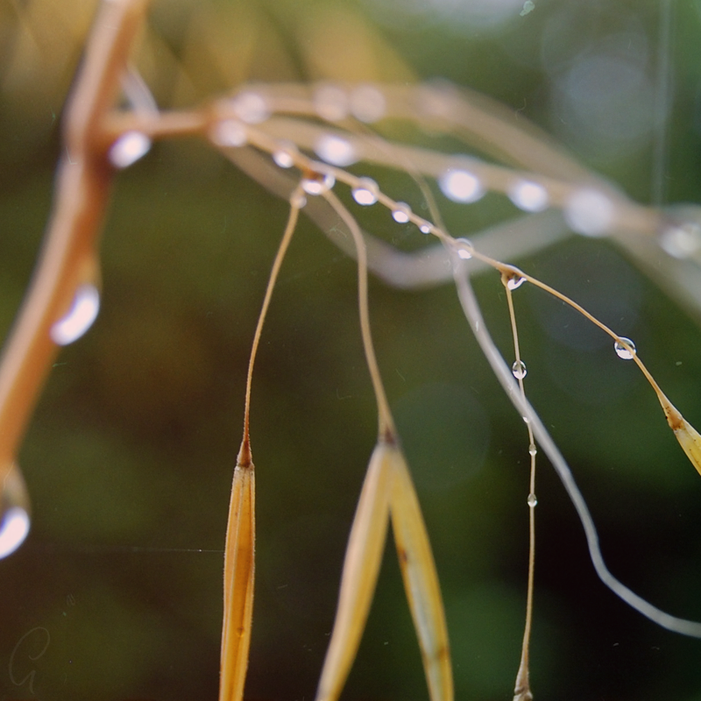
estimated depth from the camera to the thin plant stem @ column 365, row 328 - 5 cm
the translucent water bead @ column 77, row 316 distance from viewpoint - 4 cm
